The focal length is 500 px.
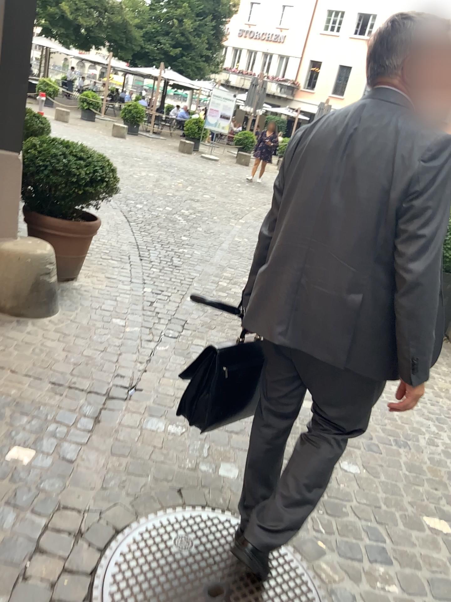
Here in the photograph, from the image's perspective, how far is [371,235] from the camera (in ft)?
3.98

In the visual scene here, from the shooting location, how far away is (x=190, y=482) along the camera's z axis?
1.97m

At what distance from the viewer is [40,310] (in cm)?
302

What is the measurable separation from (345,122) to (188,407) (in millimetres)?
978

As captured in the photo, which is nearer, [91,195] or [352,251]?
[352,251]

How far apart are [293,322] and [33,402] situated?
1.38 metres

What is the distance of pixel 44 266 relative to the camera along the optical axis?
298cm

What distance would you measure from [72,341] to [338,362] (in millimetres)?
1966

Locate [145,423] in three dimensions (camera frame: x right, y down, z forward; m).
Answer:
(-0.36, 0.59, 2.29)

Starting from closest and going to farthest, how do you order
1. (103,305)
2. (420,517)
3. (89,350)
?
(420,517) < (89,350) < (103,305)

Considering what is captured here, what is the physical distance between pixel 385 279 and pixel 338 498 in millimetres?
1197

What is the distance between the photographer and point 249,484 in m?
1.63

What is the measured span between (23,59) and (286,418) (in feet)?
7.71

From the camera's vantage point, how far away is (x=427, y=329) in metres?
1.17

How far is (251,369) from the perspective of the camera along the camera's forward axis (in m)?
1.67

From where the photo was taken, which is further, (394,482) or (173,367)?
(173,367)

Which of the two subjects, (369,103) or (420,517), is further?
(420,517)

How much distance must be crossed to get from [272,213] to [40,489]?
4.04ft

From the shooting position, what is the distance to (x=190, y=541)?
1.66 m

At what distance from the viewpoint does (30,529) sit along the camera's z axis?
158cm

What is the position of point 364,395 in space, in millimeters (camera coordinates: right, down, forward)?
(400, 288, 1436)

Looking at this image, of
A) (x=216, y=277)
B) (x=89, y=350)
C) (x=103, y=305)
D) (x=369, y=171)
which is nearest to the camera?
(x=369, y=171)

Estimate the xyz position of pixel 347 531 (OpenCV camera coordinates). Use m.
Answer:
(0.46, 0.89, 1.88)
